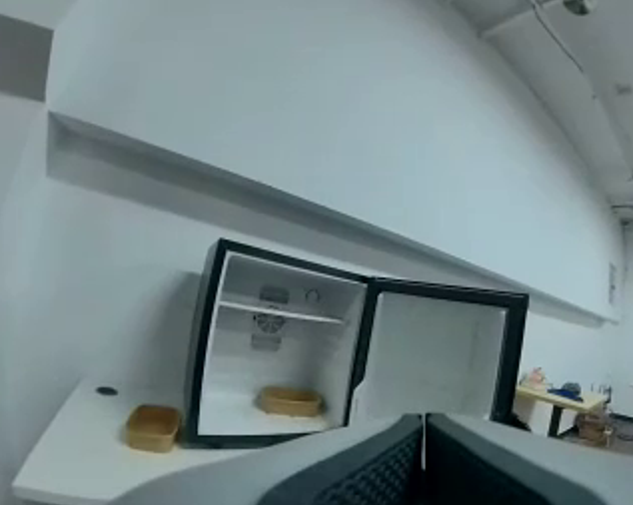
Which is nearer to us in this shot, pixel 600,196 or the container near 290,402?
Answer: The container near 290,402.
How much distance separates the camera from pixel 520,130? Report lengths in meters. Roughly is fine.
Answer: 1.74 m.
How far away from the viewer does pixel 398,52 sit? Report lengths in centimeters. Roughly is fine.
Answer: 131 cm.
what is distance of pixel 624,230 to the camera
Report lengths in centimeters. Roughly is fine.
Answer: 297 cm.
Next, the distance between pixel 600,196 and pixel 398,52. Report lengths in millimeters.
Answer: 3165 mm.
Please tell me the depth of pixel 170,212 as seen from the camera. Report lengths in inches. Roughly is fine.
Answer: 42 in.
